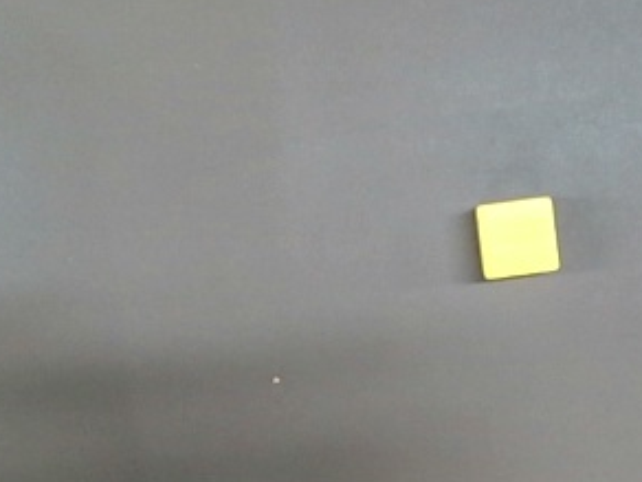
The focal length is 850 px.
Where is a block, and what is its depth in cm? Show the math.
Location: (517, 238)
Edges: (477, 243), (557, 233)
Apparent span = sqrt((557 - 477)**2 + (243 - 233)**2) = 81 px
Real span ~ 5.4 cm
Depth = focal length * real span / apparent span = 850 * 5.4 / 81 = 56.7 cm
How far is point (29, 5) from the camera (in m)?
0.59
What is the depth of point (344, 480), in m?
0.63
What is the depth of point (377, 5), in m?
0.58
